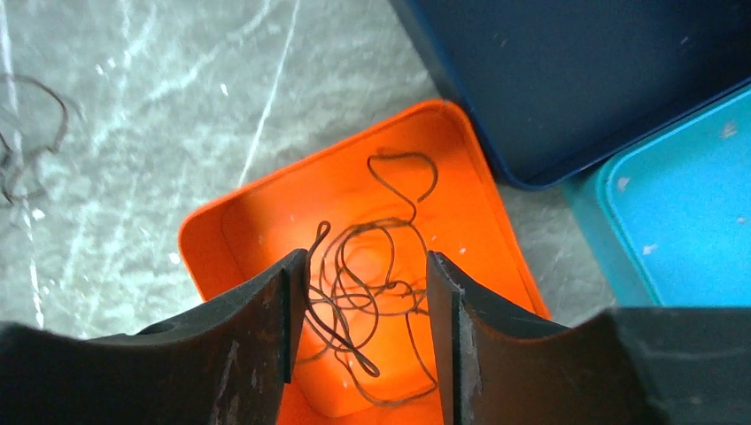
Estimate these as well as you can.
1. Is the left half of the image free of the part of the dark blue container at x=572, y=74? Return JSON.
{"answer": "yes"}
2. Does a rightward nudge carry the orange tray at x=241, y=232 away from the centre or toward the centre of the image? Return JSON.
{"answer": "toward the centre"}
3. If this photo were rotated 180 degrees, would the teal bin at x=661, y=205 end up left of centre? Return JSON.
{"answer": "yes"}
